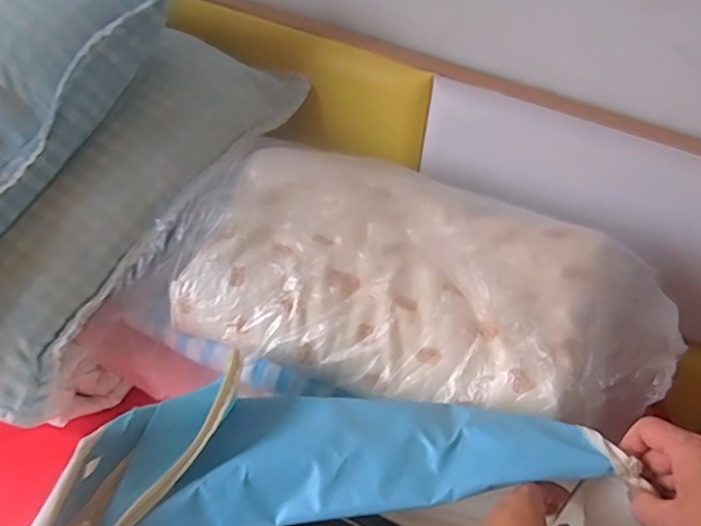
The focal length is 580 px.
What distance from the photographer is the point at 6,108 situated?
0.625 m

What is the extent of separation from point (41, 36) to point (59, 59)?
0.025 meters

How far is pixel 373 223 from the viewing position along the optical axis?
65.0 cm

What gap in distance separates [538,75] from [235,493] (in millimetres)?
606

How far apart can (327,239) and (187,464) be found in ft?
0.911

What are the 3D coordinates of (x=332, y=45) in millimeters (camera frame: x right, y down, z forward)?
(-22, -277, 744)

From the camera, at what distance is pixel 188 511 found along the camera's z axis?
47.6 cm

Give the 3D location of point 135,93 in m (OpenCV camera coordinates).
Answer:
(-0.254, -0.202, 0.710)

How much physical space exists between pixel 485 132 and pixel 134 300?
18.33 inches

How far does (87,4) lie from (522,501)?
24.59 inches

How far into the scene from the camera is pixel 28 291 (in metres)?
0.621

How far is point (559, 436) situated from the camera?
45.0 cm

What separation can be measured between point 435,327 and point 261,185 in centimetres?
25.9

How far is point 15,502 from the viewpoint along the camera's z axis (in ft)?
2.400

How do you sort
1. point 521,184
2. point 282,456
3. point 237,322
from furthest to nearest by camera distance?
point 521,184 → point 237,322 → point 282,456

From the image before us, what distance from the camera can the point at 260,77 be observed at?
30.37 inches

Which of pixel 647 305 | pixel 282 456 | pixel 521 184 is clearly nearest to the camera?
pixel 282 456

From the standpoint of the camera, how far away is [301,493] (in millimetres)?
479

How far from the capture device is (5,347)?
2.022ft

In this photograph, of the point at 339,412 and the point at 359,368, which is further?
the point at 359,368

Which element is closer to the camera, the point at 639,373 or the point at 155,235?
the point at 639,373

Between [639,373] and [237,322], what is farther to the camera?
[237,322]

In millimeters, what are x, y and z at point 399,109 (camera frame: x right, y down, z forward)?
(64, -197, 743)
